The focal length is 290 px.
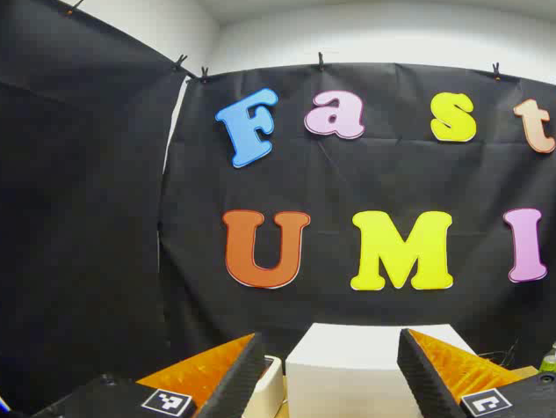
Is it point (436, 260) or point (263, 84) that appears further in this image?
point (263, 84)

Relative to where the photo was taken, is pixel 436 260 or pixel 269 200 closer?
pixel 436 260

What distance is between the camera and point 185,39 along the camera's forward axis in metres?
1.650

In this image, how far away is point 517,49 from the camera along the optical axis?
91.4 cm

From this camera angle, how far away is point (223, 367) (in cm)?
10.9

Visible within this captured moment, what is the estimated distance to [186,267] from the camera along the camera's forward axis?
1.009m

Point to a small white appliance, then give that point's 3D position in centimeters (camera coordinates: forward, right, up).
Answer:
[264, 395], at (47.5, -5.3, -44.4)

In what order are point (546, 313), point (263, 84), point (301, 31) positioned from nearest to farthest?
1. point (546, 313)
2. point (263, 84)
3. point (301, 31)

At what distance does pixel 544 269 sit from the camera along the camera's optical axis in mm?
609

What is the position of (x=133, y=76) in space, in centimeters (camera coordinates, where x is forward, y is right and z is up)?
(90.4, -61.2, 59.0)

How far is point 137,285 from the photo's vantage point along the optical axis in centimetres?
92.4

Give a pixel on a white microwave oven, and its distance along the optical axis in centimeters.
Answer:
(357, 386), 43.8 centimeters

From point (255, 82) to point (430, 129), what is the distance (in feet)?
2.514

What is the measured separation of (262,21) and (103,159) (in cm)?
178.9

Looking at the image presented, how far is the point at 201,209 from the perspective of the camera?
1.046 m

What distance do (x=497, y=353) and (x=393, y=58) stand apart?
4.696 ft

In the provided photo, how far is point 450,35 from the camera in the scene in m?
1.149

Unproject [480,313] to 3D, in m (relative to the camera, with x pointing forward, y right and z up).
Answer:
(0.687, 0.652, -0.402)

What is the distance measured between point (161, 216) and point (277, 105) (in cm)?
68.3
